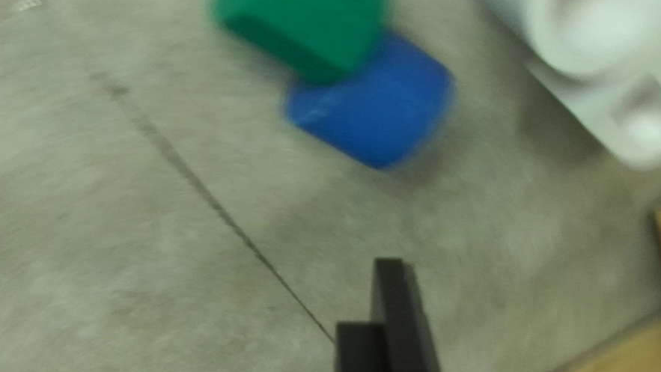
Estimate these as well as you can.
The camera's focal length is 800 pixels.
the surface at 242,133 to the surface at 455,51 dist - 3.3 in.
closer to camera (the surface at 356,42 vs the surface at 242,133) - The surface at 356,42.
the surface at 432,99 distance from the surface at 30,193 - 5.7 in.
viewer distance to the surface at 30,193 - 11.1 in.
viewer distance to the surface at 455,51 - 11.9 in.
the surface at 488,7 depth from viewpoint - 11.7 in.
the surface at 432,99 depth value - 10.9 in.
